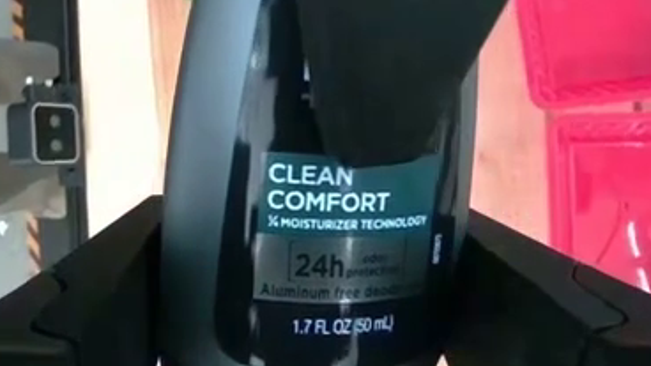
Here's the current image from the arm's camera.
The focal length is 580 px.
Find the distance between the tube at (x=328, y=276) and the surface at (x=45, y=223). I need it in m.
1.524

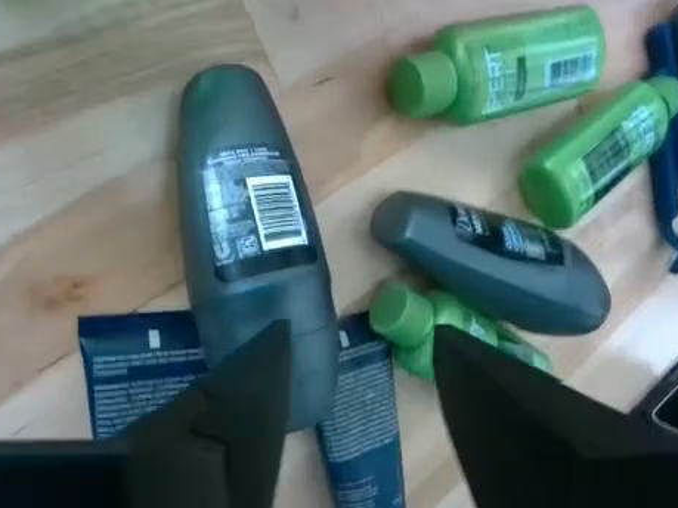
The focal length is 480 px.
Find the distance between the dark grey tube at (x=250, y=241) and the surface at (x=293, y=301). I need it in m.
0.021

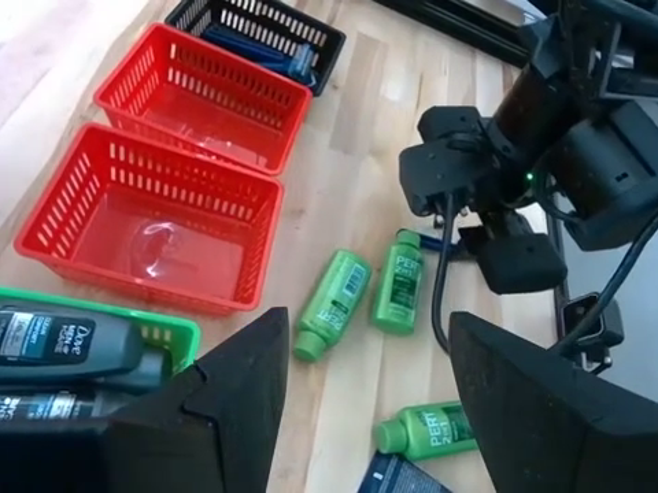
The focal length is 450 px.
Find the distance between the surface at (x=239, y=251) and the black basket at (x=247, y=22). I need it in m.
0.273

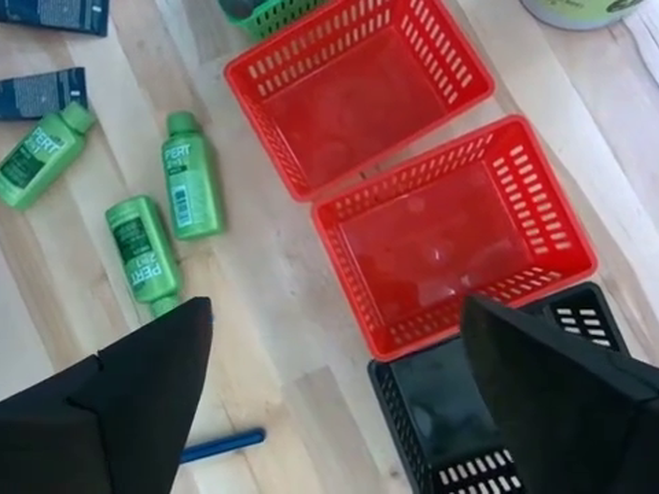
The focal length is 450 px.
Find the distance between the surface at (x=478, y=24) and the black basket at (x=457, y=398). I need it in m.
0.290

